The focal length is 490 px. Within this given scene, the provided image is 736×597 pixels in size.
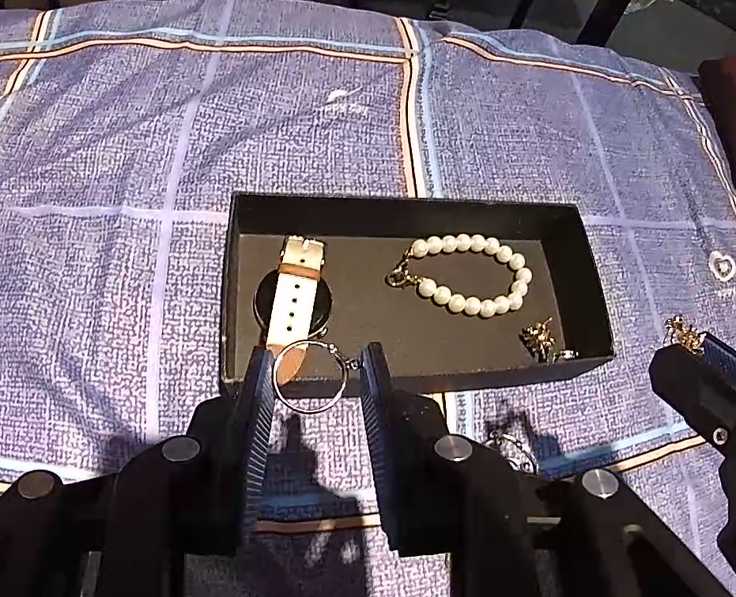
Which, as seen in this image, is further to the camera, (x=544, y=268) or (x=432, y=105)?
(x=432, y=105)

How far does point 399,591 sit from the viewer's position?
20.6cm

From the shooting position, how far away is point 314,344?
22.0cm

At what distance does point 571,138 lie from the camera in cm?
34.3

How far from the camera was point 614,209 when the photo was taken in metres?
0.326

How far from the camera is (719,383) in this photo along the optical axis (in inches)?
4.61

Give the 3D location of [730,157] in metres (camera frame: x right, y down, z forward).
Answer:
(0.366, -0.122, 0.369)

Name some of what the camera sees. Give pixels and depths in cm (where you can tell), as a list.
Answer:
- tag (511, 452)
- black tray (569, 260): 27.6 cm
- pearl bracelet (467, 274)
- white-strapped watch (295, 290): 19.9 cm
- thin hoop earring (313, 381)

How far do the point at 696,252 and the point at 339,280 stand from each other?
11.45 inches

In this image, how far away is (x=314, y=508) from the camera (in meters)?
0.217

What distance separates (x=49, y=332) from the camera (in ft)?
0.685

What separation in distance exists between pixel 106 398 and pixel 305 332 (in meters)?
0.110

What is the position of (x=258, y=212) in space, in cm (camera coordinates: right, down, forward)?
(-5.7, -4.4, 24.4)

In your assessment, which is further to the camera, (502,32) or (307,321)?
(502,32)

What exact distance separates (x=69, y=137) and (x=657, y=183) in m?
0.448

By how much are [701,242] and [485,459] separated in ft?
1.186

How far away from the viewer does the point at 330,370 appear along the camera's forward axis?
0.724ft

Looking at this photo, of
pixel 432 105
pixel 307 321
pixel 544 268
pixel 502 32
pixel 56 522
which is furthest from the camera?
pixel 502 32
